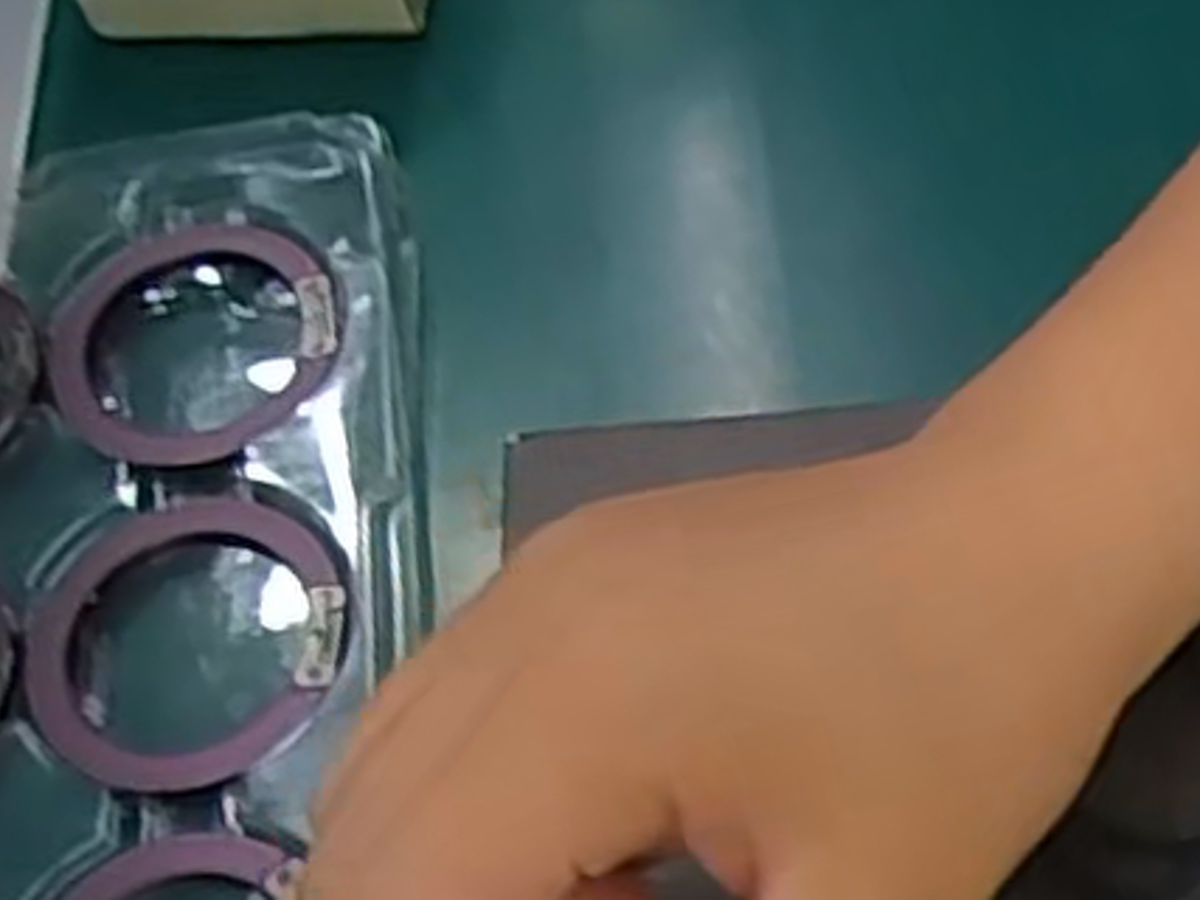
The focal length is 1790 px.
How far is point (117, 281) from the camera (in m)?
0.367
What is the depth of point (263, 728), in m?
0.333
